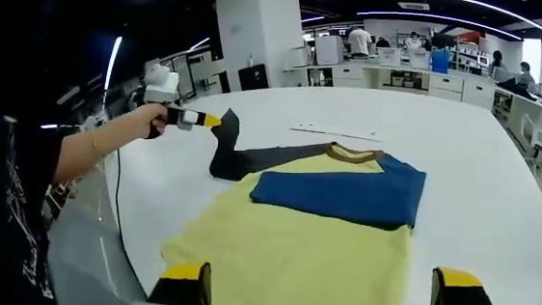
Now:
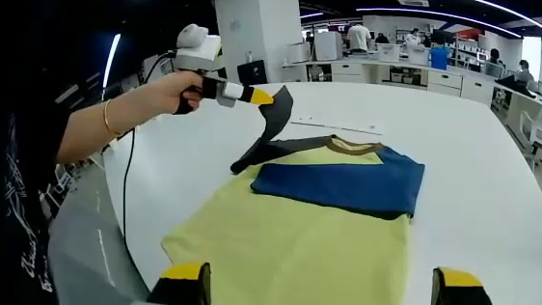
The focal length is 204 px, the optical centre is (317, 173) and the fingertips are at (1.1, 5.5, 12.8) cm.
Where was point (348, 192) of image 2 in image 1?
[348, 202]
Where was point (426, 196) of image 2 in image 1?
[428, 205]
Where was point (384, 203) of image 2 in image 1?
[384, 213]
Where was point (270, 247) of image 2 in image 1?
[268, 258]
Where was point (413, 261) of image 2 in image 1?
[413, 273]
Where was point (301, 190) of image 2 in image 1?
[300, 200]
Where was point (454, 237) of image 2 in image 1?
[456, 248]
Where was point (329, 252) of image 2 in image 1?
[328, 264]
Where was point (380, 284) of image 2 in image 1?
[379, 297]
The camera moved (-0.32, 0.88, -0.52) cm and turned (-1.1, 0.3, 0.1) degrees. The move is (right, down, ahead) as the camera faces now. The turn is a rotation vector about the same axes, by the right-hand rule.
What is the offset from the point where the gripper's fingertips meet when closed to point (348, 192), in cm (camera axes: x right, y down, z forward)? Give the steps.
Match in image 1: (348, 202)
Lens distortion: small
Corrected for the turn = (348, 202) rotated by (1.1, -0.3, -0.1) degrees = (347, 198)
Parallax in y = 198 - 192 = 6 px, too small to triangulate
Depth ≈ 33.1 cm
Right of the camera = (x - centre x) × depth / focal length = (348 - 317) × 33.1 / 204 = 5.0 cm
Down from the camera = (y - centre y) × depth / focal length = (192 - 173) × 33.1 / 204 = 3.1 cm
Offset = (right, down, depth) - fingertips = (5.0, 3.1, 33.1) - (1.1, 5.5, 12.8) = (3.9, -2.4, 20.3) cm
Would the fingertips close on that exact spot? no
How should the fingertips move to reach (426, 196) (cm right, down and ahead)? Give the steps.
Match in image 1: (428, 205)
Lens distortion: too large to triangulate
Depth ≈ 31.0 cm
Right of the camera ≈ 18.7 cm
Down from the camera ≈ 3.8 cm
Offset = (right, down, depth) - fingertips = (18.7, 3.8, 31.0) - (1.1, 5.5, 12.8) = (17.6, -1.7, 18.2) cm
Would the fingertips close on that exact spot? no
